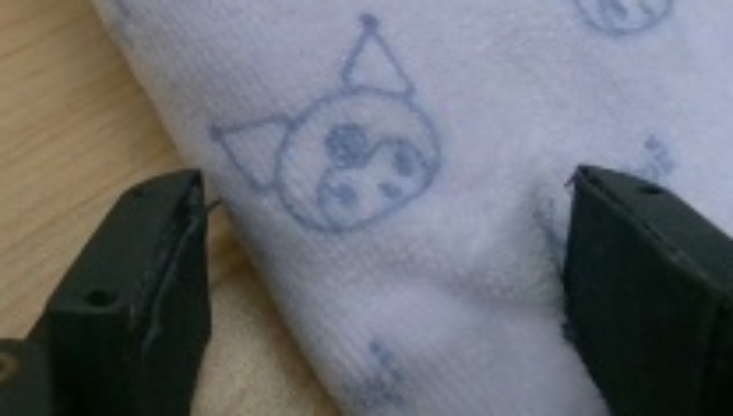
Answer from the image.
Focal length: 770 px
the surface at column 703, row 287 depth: 7.1 cm
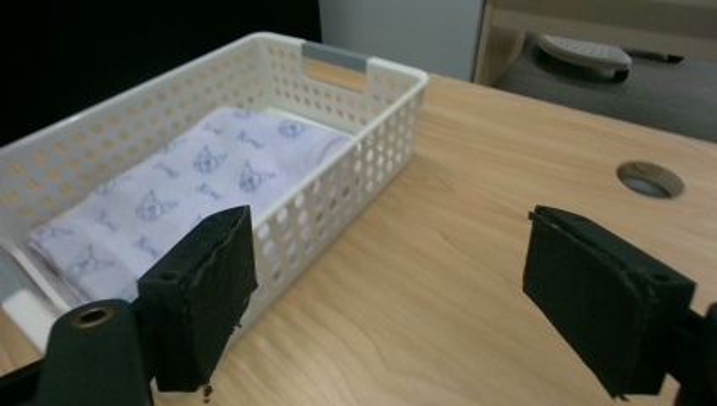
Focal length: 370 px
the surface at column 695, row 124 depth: 129.8 cm
